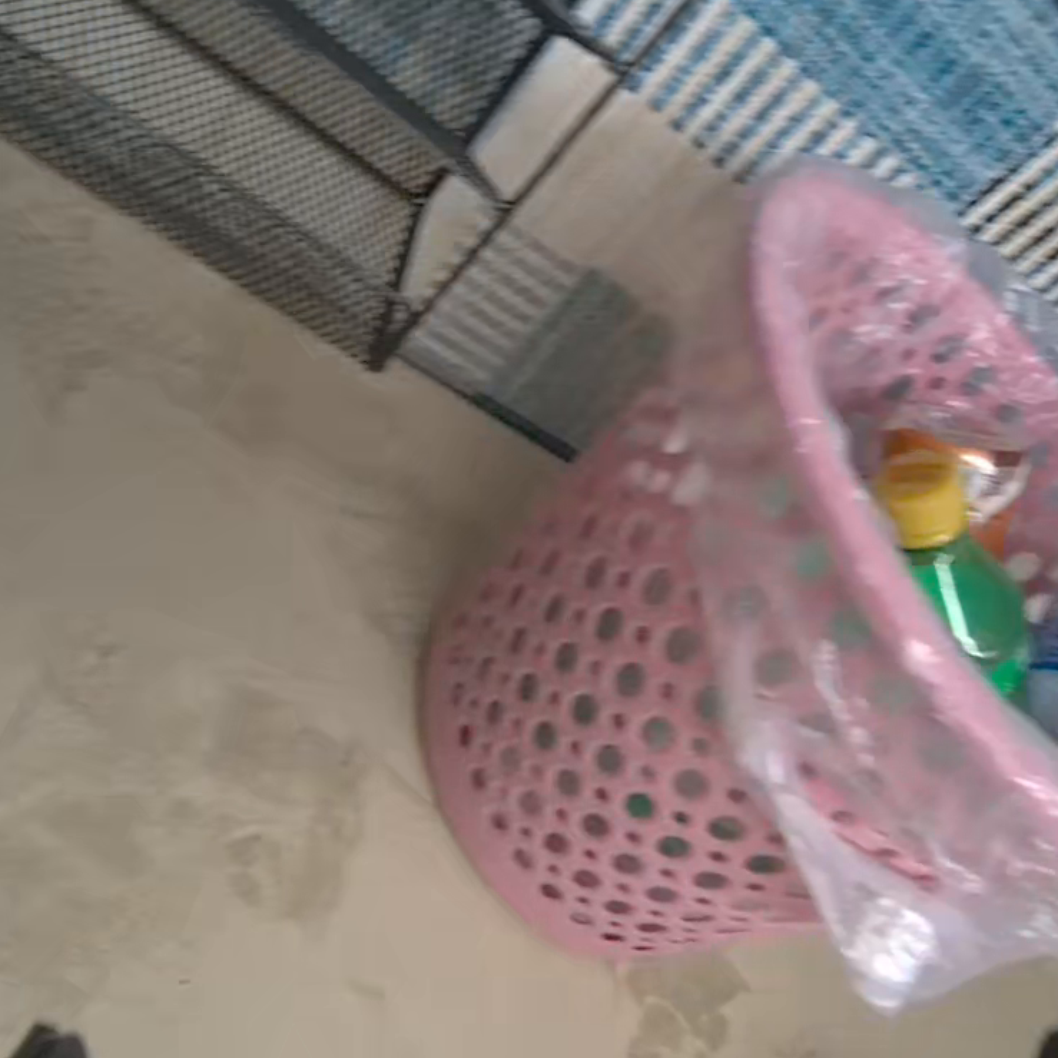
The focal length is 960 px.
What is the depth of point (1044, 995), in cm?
67.0
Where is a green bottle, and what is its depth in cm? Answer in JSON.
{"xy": [972, 593], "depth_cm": 33.1}
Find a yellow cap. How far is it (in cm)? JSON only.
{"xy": [924, 491], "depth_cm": 31.7}
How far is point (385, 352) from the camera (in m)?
0.43
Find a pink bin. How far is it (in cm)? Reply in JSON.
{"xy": [609, 813], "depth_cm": 35.3}
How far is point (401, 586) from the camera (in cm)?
47.7
